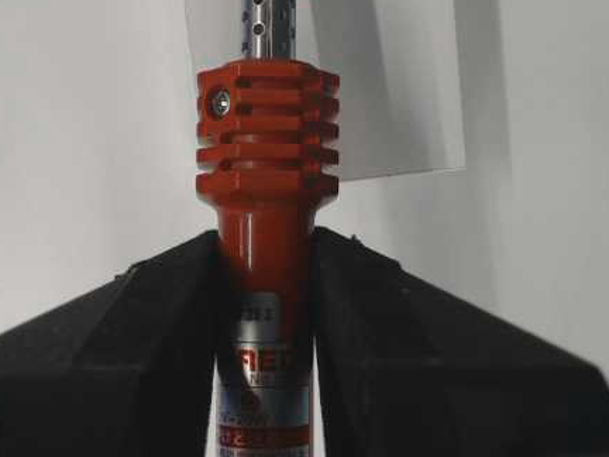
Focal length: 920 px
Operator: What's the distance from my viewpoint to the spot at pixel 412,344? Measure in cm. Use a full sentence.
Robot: From the lens, the spot at pixel 412,344 is about 9.2 centimeters away.
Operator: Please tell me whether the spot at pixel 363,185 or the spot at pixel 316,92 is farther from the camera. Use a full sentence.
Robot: Of the spot at pixel 363,185 and the spot at pixel 316,92, the more distant from the viewpoint is the spot at pixel 363,185.
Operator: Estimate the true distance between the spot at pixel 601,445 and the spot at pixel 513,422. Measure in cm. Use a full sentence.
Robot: The real-world distance between the spot at pixel 601,445 and the spot at pixel 513,422 is approximately 0.7 centimeters.
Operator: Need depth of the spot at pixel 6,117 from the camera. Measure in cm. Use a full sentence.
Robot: The camera is separated from the spot at pixel 6,117 by 20.7 centimeters.
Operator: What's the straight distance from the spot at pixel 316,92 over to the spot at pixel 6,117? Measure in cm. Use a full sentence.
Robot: A string stretched from the spot at pixel 316,92 to the spot at pixel 6,117 would measure 8.9 centimeters.
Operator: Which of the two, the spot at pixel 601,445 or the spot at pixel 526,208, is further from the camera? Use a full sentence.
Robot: As for the spot at pixel 601,445 and the spot at pixel 526,208, the farther away is the spot at pixel 526,208.
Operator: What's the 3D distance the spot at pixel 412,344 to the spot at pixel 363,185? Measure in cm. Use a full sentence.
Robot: The 3D distance between the spot at pixel 412,344 and the spot at pixel 363,185 comes to 12.2 centimeters.
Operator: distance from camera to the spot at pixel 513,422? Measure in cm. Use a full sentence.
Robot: The depth of the spot at pixel 513,422 is 7.7 centimeters.
